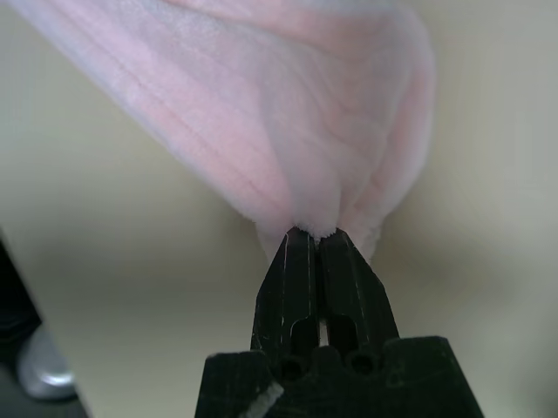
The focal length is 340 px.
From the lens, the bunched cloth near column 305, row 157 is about 0.141 m away.
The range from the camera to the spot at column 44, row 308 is 0.196 m.
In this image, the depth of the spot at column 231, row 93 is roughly 0.152 m.
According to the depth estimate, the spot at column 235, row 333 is 0.163 m from the camera.
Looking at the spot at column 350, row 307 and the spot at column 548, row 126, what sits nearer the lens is the spot at column 350, row 307.
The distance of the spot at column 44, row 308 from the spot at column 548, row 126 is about 0.266 m.
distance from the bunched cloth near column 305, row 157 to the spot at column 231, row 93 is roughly 0.045 m
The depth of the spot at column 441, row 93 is 0.148 m.
